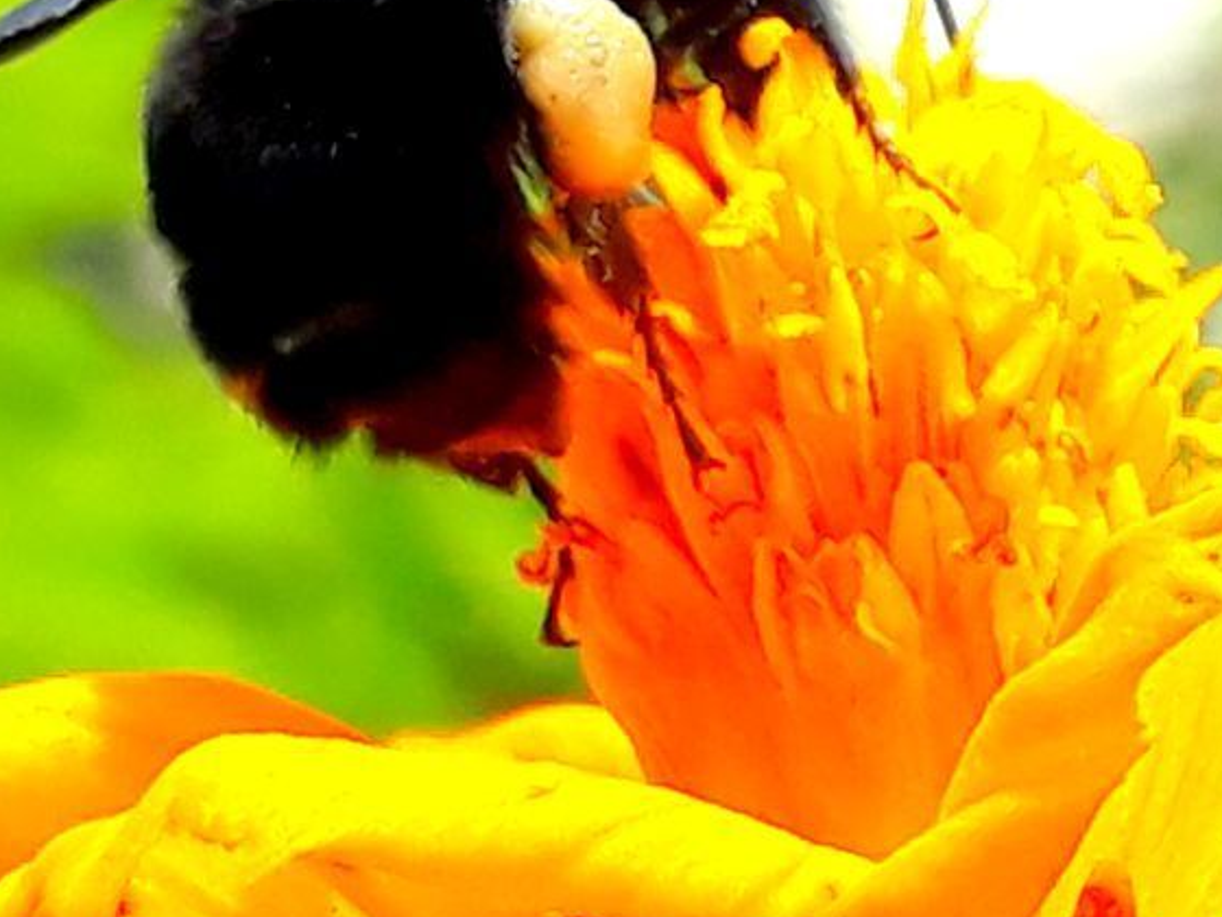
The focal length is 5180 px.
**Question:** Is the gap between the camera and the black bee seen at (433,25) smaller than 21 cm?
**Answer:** yes

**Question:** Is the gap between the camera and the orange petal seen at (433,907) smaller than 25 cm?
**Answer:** yes

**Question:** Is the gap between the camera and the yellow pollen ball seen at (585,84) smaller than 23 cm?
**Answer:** yes

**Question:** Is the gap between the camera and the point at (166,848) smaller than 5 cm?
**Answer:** no

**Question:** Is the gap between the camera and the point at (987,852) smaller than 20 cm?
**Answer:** yes

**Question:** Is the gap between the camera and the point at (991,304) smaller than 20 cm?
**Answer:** yes

